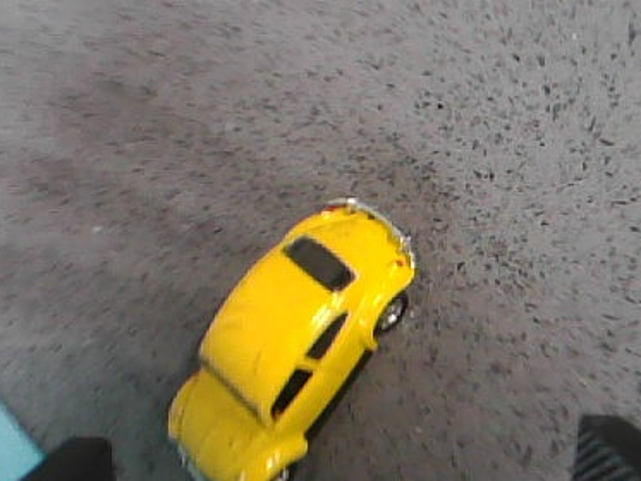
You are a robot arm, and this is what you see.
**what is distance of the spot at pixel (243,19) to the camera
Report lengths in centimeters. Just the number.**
34.5

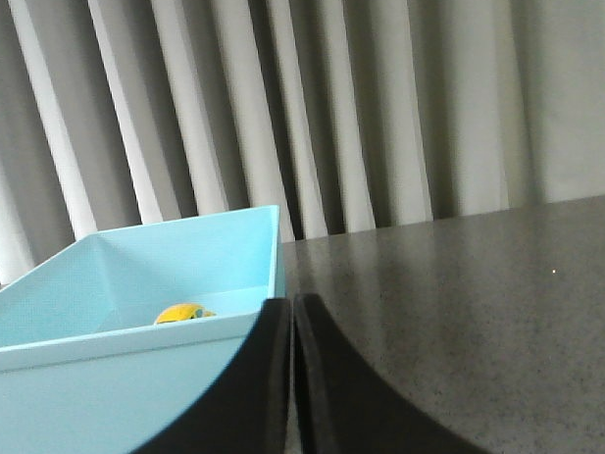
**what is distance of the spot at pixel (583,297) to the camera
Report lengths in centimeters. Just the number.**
45.7

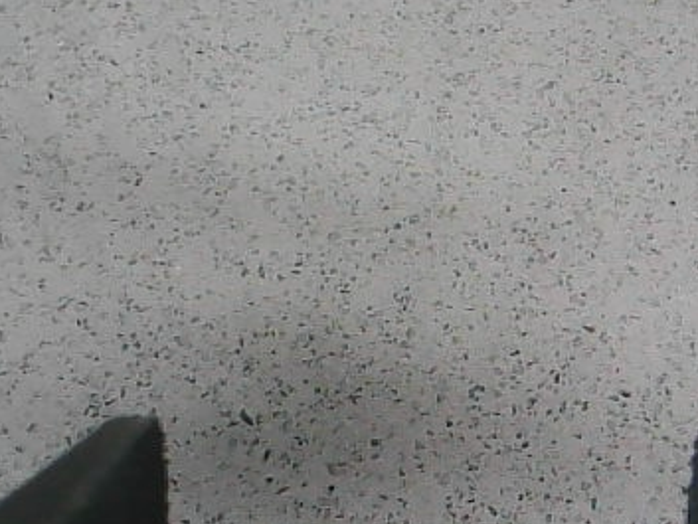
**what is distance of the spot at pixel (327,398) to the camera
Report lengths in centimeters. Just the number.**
30.3

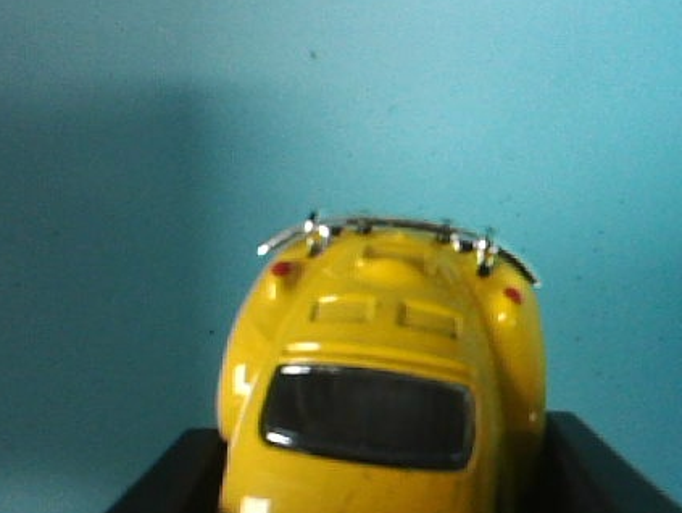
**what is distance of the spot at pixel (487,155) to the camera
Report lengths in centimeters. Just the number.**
18.7

